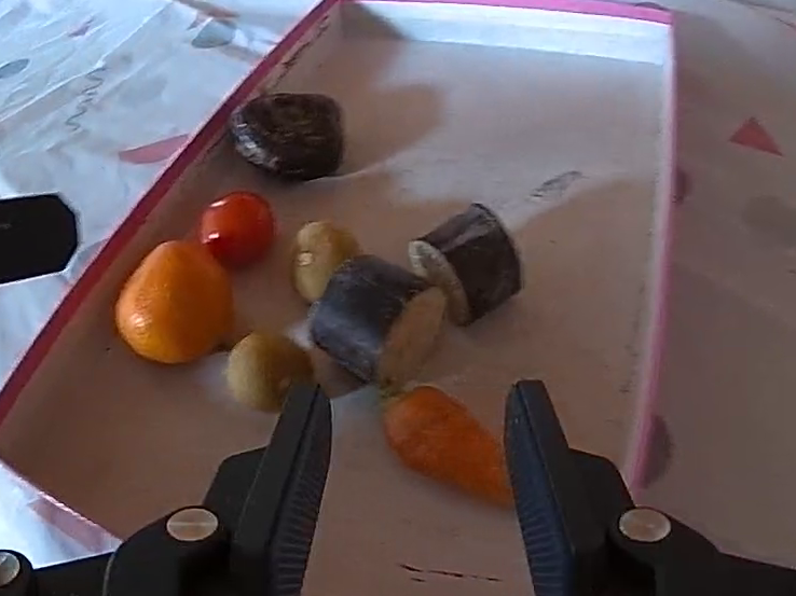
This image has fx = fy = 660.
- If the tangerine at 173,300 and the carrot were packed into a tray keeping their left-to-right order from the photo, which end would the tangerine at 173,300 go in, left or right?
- left
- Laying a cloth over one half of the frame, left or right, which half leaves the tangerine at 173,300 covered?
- left
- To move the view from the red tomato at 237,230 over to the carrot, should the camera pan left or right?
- right
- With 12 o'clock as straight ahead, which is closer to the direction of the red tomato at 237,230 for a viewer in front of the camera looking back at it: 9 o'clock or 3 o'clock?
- 3 o'clock
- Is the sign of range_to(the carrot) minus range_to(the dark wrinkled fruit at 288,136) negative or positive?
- negative
